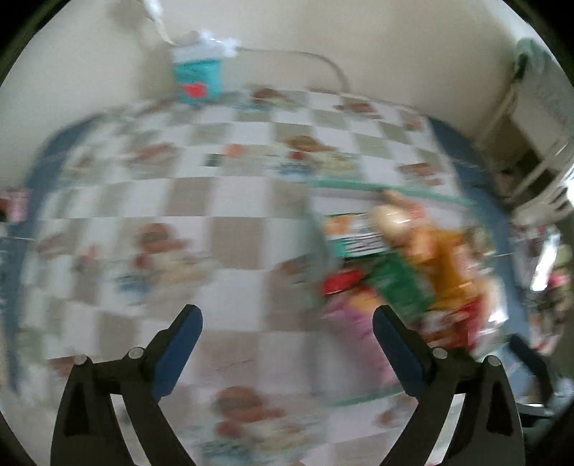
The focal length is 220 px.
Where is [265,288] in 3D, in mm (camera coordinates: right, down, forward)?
(-20, 42, 214)

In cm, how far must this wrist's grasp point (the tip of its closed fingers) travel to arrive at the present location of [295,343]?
8.5

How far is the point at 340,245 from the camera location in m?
0.201

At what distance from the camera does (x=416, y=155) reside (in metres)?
0.312

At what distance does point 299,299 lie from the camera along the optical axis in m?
0.210

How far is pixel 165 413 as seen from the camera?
0.151m

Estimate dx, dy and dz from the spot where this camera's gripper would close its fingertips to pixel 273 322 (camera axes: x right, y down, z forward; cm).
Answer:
(-1.2, 3.7, 7.0)

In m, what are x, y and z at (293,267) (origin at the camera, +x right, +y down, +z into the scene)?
(0.008, 0.022, 0.224)

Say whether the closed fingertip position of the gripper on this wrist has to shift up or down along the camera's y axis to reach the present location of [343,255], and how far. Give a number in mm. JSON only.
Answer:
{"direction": "up", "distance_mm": 26}

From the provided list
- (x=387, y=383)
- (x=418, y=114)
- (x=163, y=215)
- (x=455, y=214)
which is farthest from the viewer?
(x=418, y=114)

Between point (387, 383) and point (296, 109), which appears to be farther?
point (296, 109)

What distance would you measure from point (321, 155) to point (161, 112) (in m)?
0.344

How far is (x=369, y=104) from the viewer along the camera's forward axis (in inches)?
14.22

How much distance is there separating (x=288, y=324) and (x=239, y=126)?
0.987 ft

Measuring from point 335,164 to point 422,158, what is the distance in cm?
17.7

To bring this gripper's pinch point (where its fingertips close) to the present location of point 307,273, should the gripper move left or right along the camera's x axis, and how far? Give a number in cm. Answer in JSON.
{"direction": "right", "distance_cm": 2.2}

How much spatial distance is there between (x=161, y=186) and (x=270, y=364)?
0.258 meters

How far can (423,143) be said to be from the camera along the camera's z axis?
33.1cm

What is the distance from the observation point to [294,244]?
0.234m

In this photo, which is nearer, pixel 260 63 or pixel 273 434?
pixel 273 434

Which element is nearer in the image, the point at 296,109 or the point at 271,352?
the point at 271,352

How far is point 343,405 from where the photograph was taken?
0.549 ft

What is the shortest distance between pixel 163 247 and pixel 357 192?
9.22 inches

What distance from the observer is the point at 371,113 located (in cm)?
35.3

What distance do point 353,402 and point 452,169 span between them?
41.4cm

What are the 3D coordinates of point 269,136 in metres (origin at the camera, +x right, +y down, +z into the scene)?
(-0.024, -0.166, 0.303)

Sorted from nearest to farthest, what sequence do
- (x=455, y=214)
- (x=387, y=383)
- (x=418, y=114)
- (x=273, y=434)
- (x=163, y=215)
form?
(x=273, y=434) → (x=387, y=383) → (x=163, y=215) → (x=455, y=214) → (x=418, y=114)
